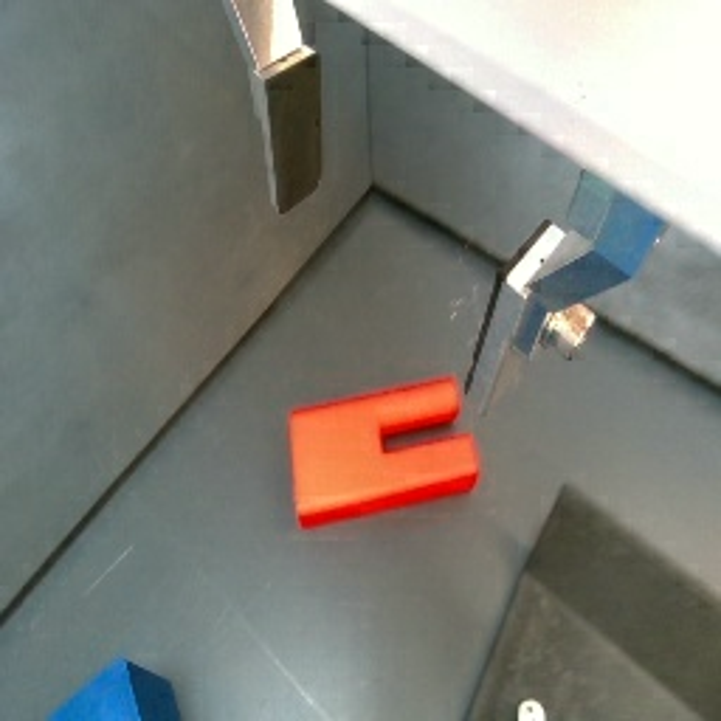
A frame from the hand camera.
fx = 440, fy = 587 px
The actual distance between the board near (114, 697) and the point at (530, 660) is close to 182 mm.
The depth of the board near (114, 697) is 170 mm.
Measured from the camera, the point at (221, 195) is 294 mm away.
